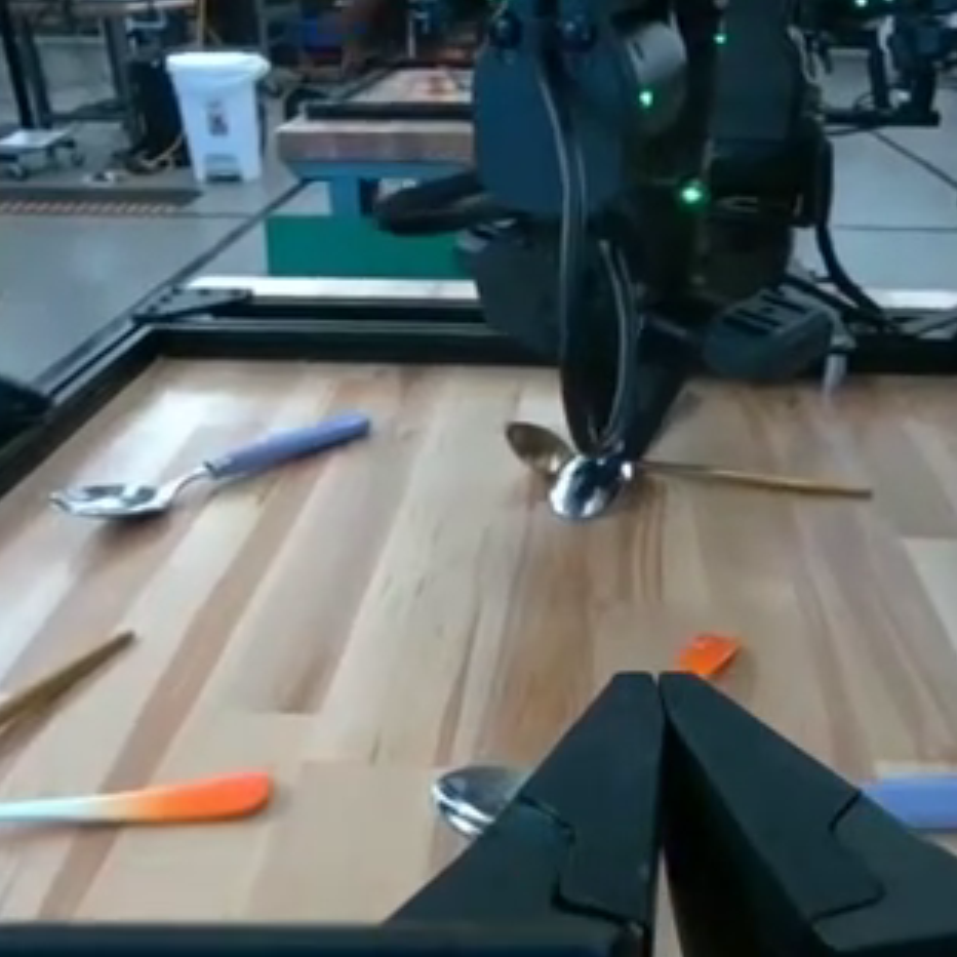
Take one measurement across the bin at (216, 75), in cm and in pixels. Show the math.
Real span ≈ 51.5 cm
Edge pixels: (218, 53), (218, 176)
Span in pixels = 176 - 53 = 123 px
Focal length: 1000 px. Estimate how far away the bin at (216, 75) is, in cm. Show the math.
Depth = focal length * real span / span in pixels = 1000 * 51.5 / 123 = 418.7 cm
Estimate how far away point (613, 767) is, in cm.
7.9
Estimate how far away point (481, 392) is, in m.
0.582
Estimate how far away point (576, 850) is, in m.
0.065
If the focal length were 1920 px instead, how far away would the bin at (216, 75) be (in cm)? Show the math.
Depth = focal length * real span / span in pixels = 1920 * 51.5 / 123 = 803.9 cm
